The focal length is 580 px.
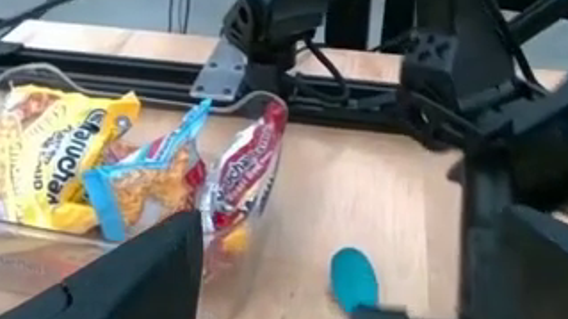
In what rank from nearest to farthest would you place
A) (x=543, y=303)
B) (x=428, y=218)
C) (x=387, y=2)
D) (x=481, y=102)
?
(x=543, y=303) < (x=481, y=102) < (x=428, y=218) < (x=387, y=2)

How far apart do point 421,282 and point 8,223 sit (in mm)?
304

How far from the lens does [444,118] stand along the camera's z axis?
0.363 meters

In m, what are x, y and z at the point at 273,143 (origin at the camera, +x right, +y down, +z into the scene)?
(-0.008, -0.013, 0.435)

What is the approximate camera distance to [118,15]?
2.742 metres

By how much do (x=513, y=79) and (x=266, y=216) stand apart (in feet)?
0.778

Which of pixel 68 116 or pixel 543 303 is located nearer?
pixel 543 303

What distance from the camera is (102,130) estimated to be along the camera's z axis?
421 mm

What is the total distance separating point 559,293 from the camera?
0.086m

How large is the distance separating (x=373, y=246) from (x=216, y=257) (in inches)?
5.78

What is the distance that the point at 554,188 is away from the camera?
12.55 inches

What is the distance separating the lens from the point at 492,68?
1.227ft

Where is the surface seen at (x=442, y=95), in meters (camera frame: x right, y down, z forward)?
(0.102, -0.042, 0.368)

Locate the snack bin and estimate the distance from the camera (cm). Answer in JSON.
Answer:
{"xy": [75, 171], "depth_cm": 39.8}

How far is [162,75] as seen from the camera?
0.678 meters

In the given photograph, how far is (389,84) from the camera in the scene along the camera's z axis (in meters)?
0.657

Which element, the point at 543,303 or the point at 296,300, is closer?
the point at 543,303

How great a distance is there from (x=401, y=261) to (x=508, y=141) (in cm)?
16.7
